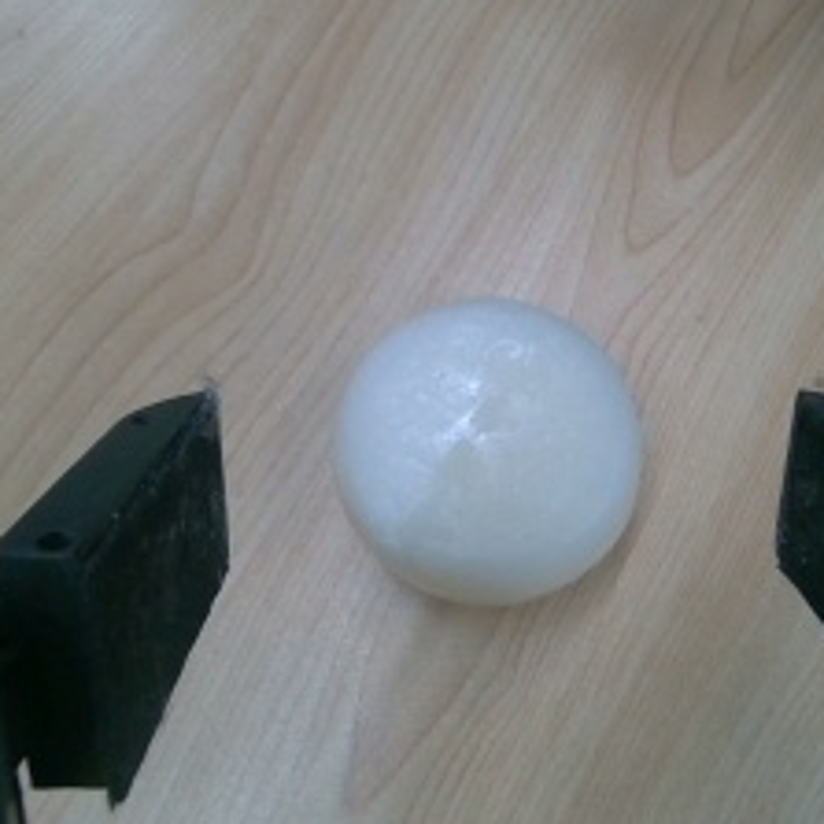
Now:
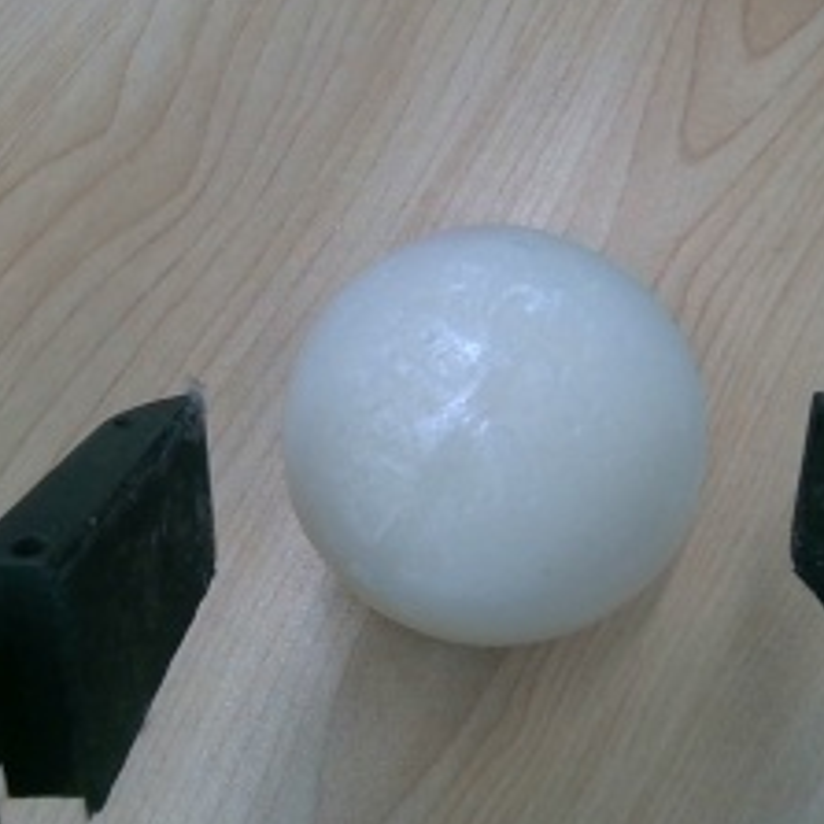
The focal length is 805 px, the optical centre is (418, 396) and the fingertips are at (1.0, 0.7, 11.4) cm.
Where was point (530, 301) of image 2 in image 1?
[513, 350]
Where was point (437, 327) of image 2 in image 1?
[446, 369]
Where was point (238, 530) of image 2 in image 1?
[289, 534]
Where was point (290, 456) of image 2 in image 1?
[339, 464]
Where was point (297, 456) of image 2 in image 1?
[346, 463]
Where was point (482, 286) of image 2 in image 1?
[477, 340]
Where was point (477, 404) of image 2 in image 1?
[476, 422]
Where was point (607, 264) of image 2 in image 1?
[572, 327]
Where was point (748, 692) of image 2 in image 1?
[686, 649]
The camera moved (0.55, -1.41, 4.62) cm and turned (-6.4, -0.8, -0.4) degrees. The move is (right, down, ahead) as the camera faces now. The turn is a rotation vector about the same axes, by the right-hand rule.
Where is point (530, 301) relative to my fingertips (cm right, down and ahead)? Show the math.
Same point in image 1: (513, 350)
Lens distortion: small
Without the rotation = (513, 350) rotated by (6.4, 0.8, 0.4) degrees = (526, 259)
Disparity in y = 259 - 301 = -42 px
Pixels from centre = 259 - 396 = -137 px
Depth = (focal length * move down - pixels from centre * move ahead) / disparity = (805 * (-1.41) - (-137) * 4.62) / (-42) = (-1135.05 - (-632.94)) / (-42) = -502.11 / (-42) = 12.0 cm
Right of the camera = (x - centre x) * depth / focal length = (530 - 418) * 12.0 / 805 = 1.7 cm
Down from the camera = (y - centre y) * depth / focal length = (301 - 396) * 12.0 / 805 = -1.4 cm
From the fingertips = (right, down, depth) - fingertips = (1.7, -1.4, 12.0) - (1.0, 0.7, 11.4) = (0.7, -2.1, 0.6) cm
Would the fingertips close on that exact spot? no
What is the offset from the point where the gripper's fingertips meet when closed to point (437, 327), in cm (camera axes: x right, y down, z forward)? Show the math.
Same point in image 1: (446, 369)
Lens distortion: small
Without the rotation = (446, 369) rotated by (6.4, 0.8, 0.4) degrees = (458, 278)
Disparity in y = 278 - 327 = -49 px
Pixels from centre = 278 - 396 = -118 px
Depth = (focal length * move down - pixels from centre * move ahead) / disparity = (805 * (-1.41) - (-118) * 4.62) / (-49) = (-1135.05 - (-545.16)) / (-49) = -589.89 / (-49) = 12.0 cm
Right of the camera = (x - centre x) * depth / focal length = (437 - 418) * 12.0 / 805 = 0.3 cm
Down from the camera = (y - centre y) * depth / focal length = (327 - 396) * 12.0 / 805 = -1.0 cm
From the fingertips = (right, down, depth) - fingertips = (0.3, -1.0, 12.0) - (1.0, 0.7, 11.4) = (-0.7, -1.7, 0.6) cm
Would the fingertips close on that exact spot? maybe
